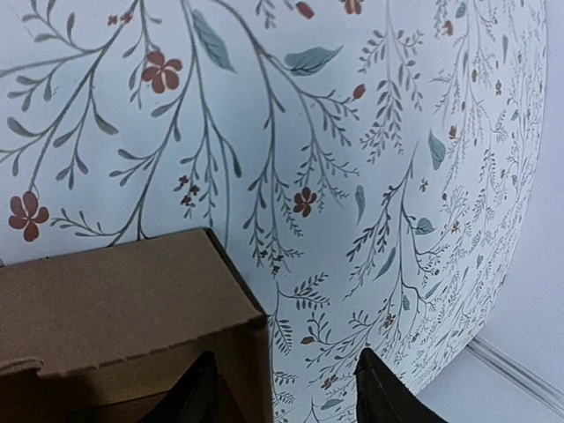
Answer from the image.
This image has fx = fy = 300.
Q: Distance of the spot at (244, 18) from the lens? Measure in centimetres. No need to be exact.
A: About 10cm.
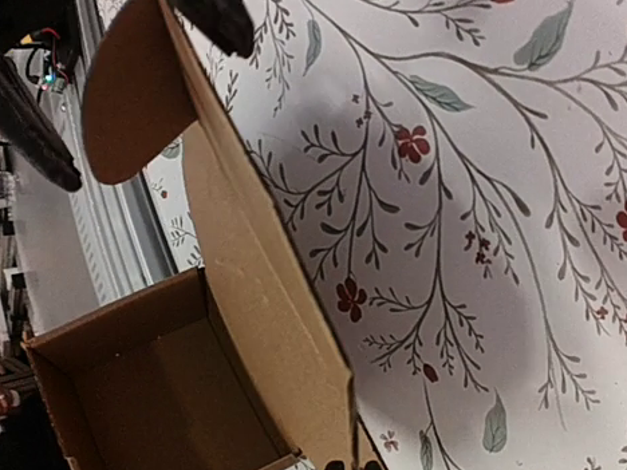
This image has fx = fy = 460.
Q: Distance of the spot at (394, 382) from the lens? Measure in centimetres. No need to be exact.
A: About 19cm.
